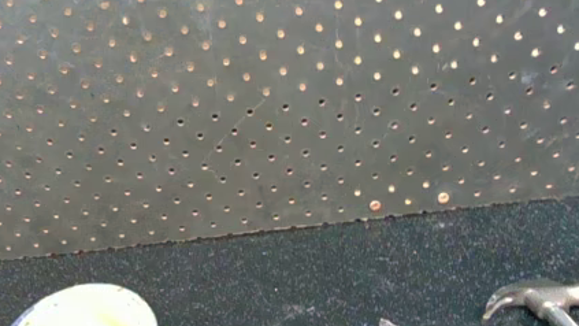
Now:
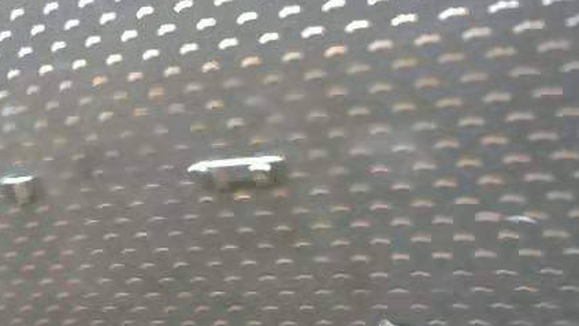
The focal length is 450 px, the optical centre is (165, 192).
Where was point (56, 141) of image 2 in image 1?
out of view
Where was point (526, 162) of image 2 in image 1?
out of view
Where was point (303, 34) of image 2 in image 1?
out of view
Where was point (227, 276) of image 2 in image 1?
[115, 78]
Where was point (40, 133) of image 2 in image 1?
out of view
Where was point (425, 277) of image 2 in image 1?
[306, 52]
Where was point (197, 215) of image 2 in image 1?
[74, 10]
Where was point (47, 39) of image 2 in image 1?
out of view
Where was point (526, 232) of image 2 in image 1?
out of view
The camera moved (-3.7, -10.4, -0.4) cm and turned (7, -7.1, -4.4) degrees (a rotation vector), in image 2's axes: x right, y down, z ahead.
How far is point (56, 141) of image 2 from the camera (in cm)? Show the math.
Same point in image 1: out of view, so can't triangulate
Estimated depth ≈ 32.7 cm
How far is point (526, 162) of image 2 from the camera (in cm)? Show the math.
Same point in image 1: out of view, so can't triangulate
Estimated depth ≈ 26.2 cm
